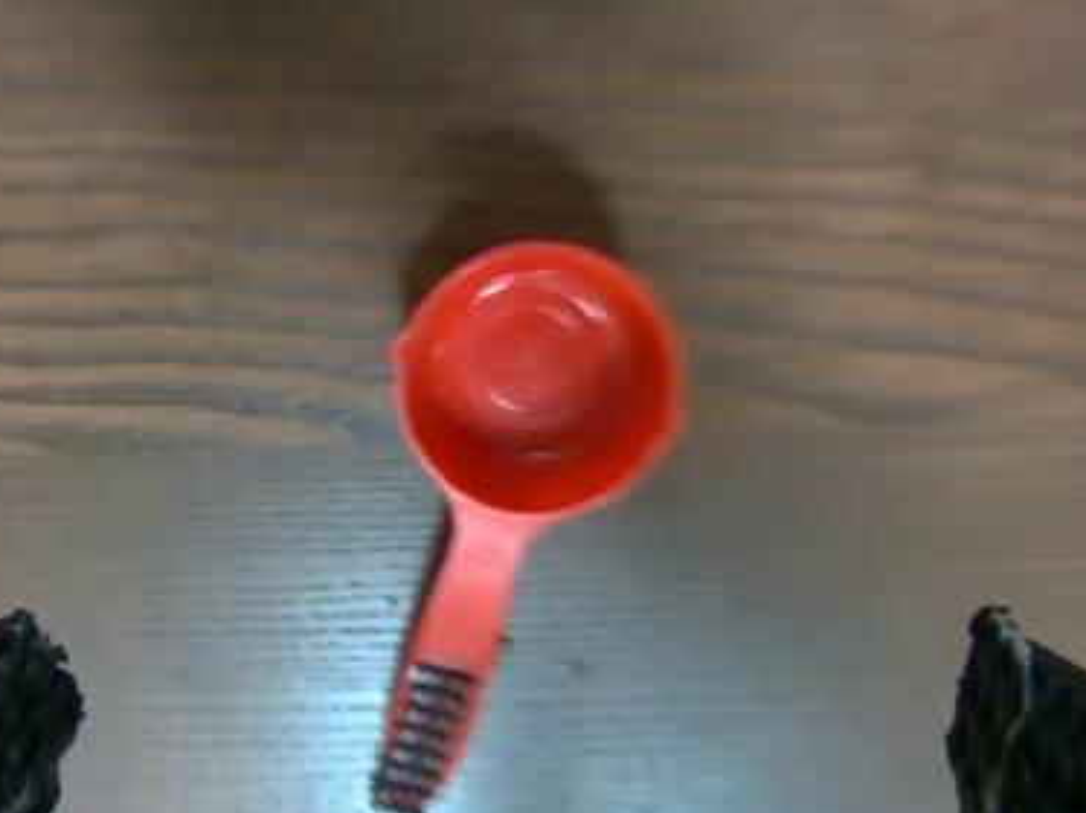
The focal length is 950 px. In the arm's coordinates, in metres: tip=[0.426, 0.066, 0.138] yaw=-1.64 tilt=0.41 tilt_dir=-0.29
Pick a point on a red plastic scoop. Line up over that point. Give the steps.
Red plastic scoop: pixel (535, 346)
Where the gripper would land: (466, 466)
Gap right in the image ~ 0.017 m
Gap up in the image ~ 0.027 m
Image right, in the arm's axes = (cos(yaw), sin(yaw)) = (cos(-1.64), sin(-1.64)) = (-0.069, -0.998)
Image up, in the arm's axes = (-sin(yaw), cos(yaw)) = (0.998, -0.069)
Move = gap right * image right + gap up * image up = 0.017 * (-0.069, -0.998) + 0.027 * (0.998, -0.069) = (0.026, -0.019) m
Goal = tip + move = (0.426, 0.066) + (0.026, -0.019) = (0.452, 0.047) m
Distance to move = sqrt(0.026**2 + (-0.019)**2) = 0.032 m
Already lined up (within 0.02 m)? 0.032 >= 0.02, so no
